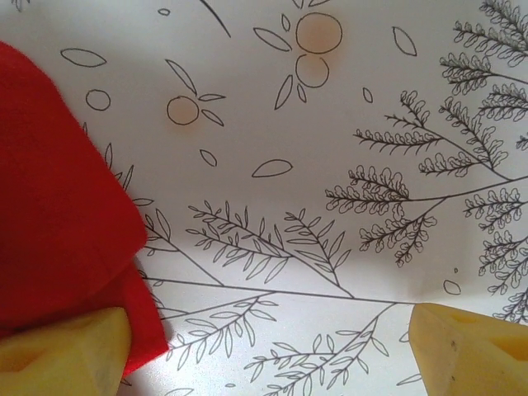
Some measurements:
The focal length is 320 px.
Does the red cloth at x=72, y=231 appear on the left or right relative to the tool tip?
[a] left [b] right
a
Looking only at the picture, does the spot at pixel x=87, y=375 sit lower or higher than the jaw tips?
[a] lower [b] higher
a
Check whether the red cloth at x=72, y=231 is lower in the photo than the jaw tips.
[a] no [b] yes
a
